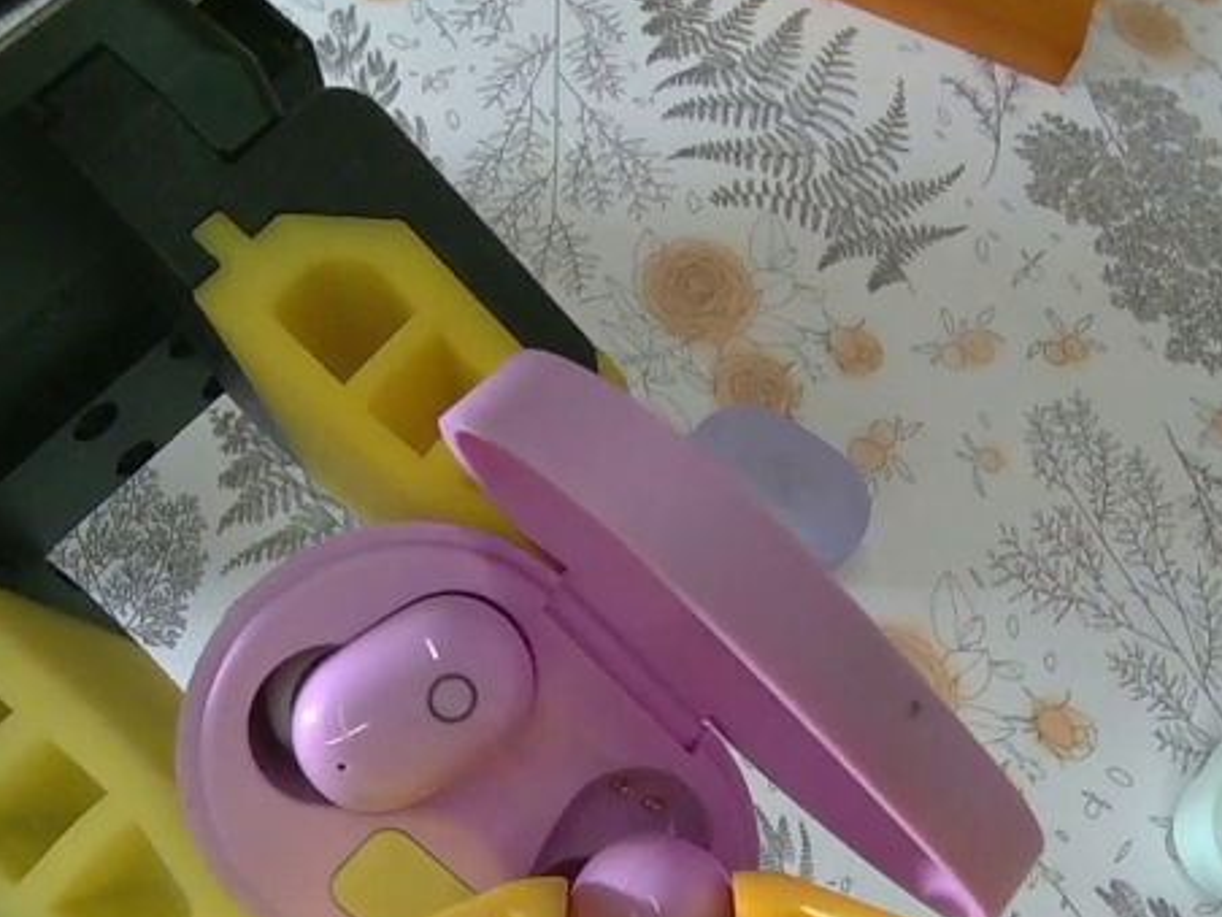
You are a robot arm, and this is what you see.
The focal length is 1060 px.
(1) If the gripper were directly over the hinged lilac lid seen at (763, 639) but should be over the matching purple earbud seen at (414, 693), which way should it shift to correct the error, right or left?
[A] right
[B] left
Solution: B
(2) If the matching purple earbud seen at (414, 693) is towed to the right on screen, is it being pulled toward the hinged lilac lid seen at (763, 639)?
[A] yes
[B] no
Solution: A
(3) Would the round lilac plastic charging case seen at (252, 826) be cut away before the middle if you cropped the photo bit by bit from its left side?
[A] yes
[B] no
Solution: A
